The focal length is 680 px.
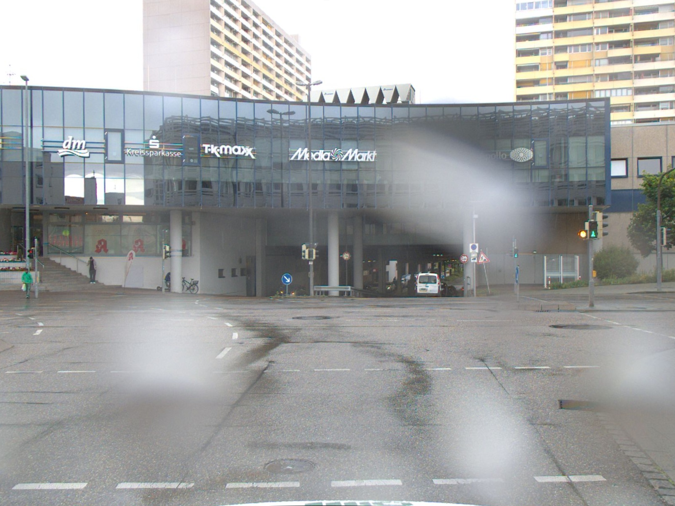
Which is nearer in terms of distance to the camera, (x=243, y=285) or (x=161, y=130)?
(x=161, y=130)

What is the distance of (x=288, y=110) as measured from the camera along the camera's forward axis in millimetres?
46253

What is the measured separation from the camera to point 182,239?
154 ft

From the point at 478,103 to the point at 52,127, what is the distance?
92.4 feet

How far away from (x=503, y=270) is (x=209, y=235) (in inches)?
927

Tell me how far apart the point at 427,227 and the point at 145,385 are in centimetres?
4984

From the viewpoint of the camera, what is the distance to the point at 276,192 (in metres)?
39.1

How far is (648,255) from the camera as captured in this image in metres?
52.5

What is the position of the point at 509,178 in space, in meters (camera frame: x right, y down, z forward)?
(11.99, -4.96, 47.71)

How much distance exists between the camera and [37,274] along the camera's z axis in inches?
1487

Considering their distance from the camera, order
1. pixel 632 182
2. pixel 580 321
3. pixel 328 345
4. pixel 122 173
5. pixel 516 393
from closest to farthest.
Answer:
pixel 516 393, pixel 328 345, pixel 580 321, pixel 122 173, pixel 632 182

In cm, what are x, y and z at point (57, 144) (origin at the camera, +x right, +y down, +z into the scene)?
(-1739, -639, 4186)

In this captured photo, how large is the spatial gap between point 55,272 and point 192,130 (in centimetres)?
1285

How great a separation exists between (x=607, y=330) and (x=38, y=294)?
32.3 metres

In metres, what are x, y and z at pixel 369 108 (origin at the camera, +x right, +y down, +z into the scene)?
(2.21, -9.59, 47.41)

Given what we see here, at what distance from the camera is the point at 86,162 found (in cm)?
4216

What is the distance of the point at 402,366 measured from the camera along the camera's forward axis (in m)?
9.74

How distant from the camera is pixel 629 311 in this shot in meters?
20.1

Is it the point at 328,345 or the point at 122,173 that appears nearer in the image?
the point at 328,345

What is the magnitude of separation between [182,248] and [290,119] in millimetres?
11298

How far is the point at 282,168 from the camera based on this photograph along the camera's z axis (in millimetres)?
51999

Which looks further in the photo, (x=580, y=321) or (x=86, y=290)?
(x=86, y=290)

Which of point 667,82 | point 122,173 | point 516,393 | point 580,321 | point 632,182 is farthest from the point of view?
point 632,182
